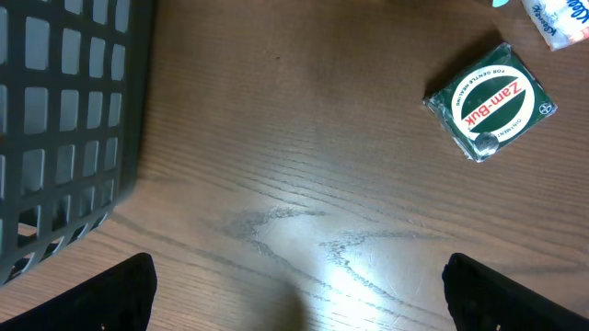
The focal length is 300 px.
The surface at [521, 34] is at a depth of 22.5cm.
The depth of the surface at [438, 252] is 26.4cm.
From the viewpoint of this photo, the surface at [249, 197] is 28.6cm away.
Comparing the surface at [498, 247] and the surface at [159, 218], the smaller distance from the camera belongs to the surface at [498, 247].
From the viewpoint of this photo, the surface at [166, 309] is 32.4cm away.
